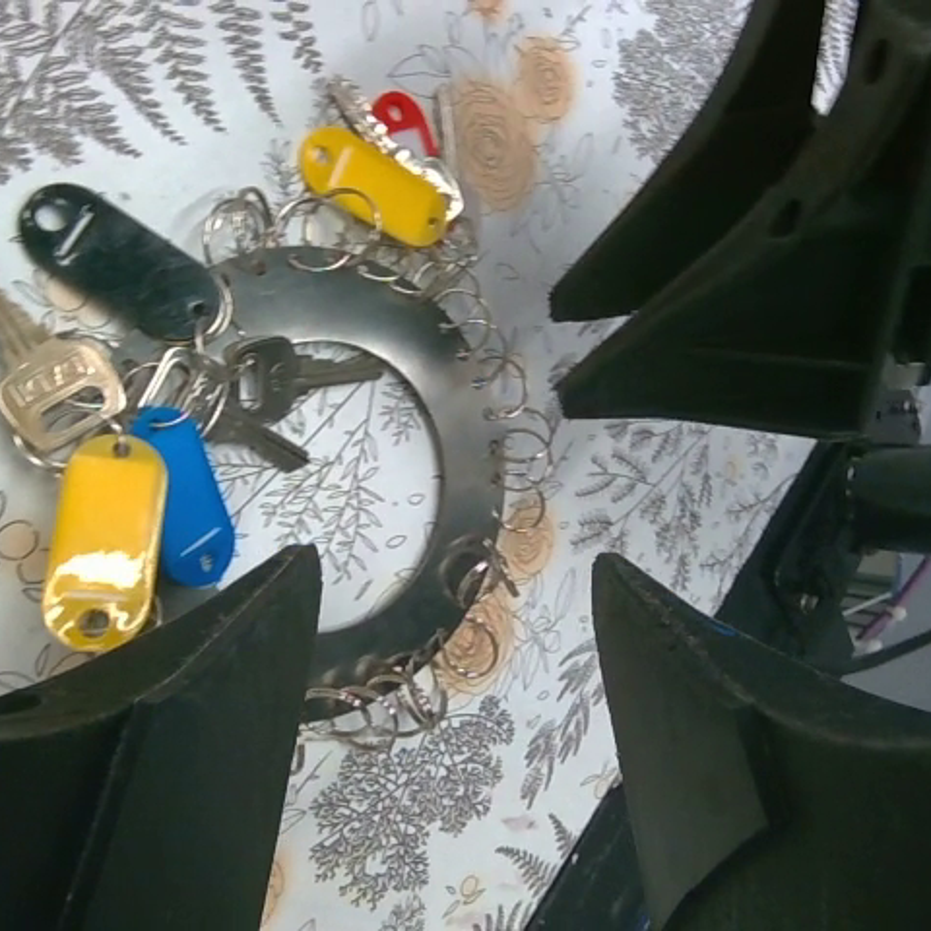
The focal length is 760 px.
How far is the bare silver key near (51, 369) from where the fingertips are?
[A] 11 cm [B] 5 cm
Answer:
[A] 11 cm
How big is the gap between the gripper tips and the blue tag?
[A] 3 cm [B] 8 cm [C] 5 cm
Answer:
[B] 8 cm
